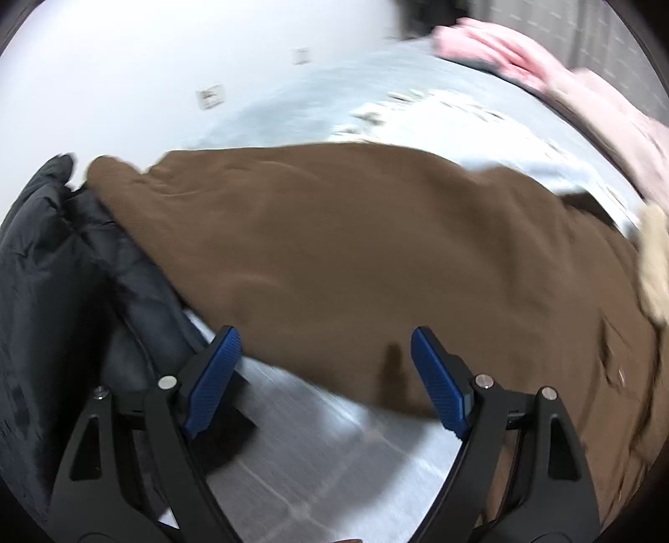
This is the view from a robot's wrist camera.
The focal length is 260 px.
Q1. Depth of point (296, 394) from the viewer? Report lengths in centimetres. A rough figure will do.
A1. The camera is 13 centimetres from point (296, 394).

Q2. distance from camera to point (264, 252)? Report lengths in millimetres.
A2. Its depth is about 163 millimetres.

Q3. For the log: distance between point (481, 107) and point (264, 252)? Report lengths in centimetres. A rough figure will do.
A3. It comes to 37 centimetres.

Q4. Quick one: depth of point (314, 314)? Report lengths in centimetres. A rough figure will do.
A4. Point (314, 314) sits about 14 centimetres away.

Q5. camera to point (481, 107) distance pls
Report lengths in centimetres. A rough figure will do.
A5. Close to 27 centimetres.

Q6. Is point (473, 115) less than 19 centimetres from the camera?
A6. no

